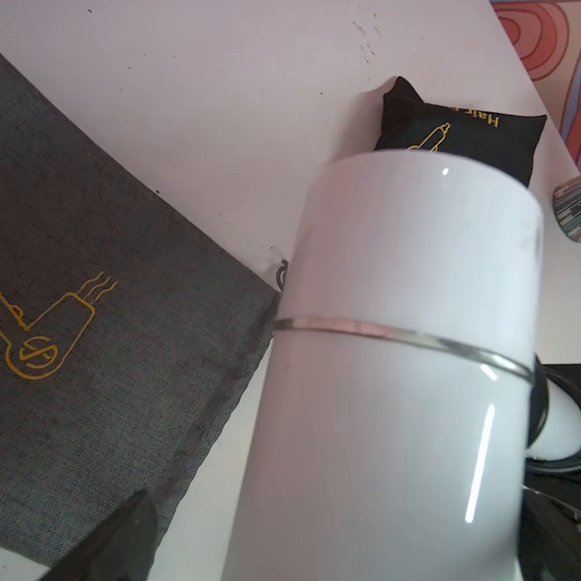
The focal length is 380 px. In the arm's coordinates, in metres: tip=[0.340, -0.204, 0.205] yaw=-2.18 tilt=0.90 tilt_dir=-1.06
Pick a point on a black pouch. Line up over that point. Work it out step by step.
Black pouch: pixel (492, 138)
Going straight down, the gripper lands at: (333, 514)
Error right in the image: about 0.240 m
Error up in the image: about 0.275 m
Image right, in the arm's axes = (cos(yaw), sin(yaw)) = (cos(-2.18), sin(-2.18)) = (-0.572, -0.820)
Image up, in the arm's axes = (-sin(yaw), cos(yaw)) = (0.820, -0.572)
Move = error right * image right + error up * image up = 0.240 * (-0.572, -0.820) + 0.275 * (0.820, -0.572) = (0.088, -0.354) m
New position = tip + move = (0.340, -0.204) + (0.088, -0.354) = (0.428, -0.558) m
Distance to move = sqrt(0.088^2 + (-0.354)^2) = 0.365 m
Lined up already (within 0.02 m)? 0.365 >= 0.02, so no
